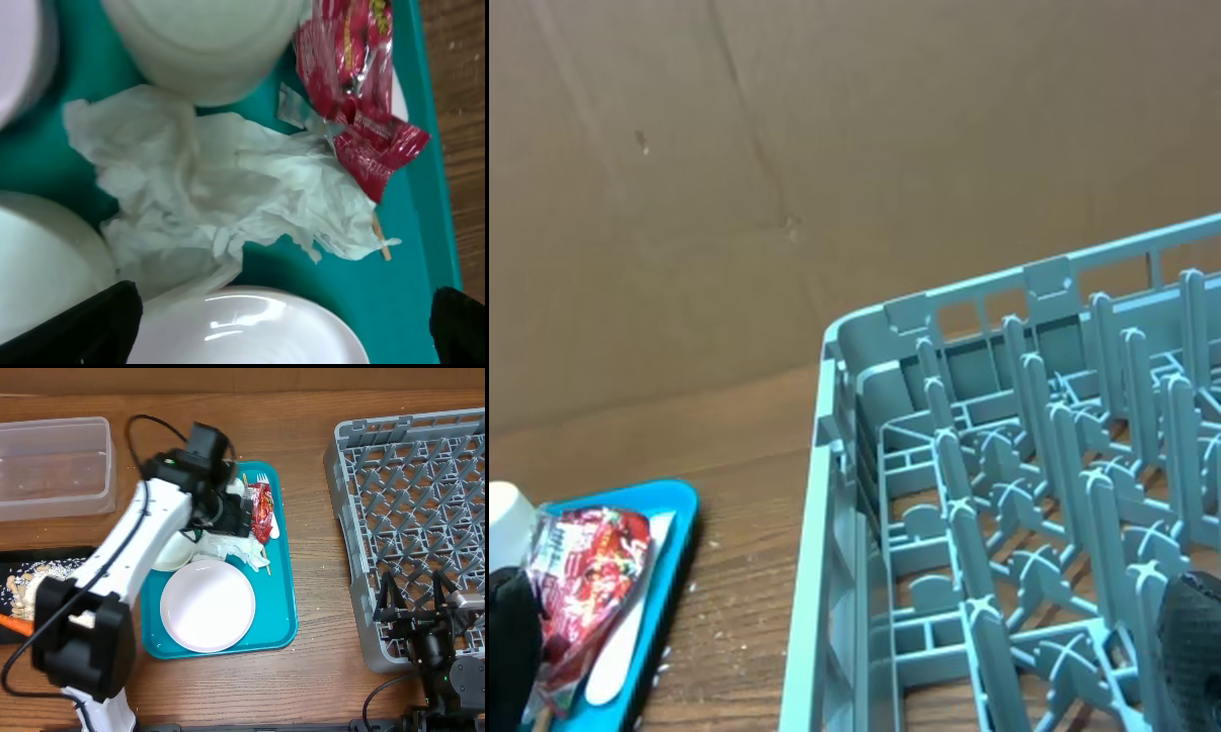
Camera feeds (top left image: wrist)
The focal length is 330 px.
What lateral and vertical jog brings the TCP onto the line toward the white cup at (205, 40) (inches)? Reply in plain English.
Approximately 0.9 in left and 2.7 in up.
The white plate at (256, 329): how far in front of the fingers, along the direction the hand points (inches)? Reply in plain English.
3.0 in more.
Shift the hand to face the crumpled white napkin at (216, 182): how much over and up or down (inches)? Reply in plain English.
1.1 in left and 0.6 in up, then it's aligned.
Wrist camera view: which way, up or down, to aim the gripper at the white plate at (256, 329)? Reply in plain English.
Down, toward the white plate at (256, 329).
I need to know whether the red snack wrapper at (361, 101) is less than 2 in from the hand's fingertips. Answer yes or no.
no
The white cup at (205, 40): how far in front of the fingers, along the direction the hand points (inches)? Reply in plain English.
Roughly 1.1 in.
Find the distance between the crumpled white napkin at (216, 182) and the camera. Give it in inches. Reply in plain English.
About 5.1 in from the camera.
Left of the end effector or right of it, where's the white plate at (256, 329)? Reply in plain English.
My answer: left.
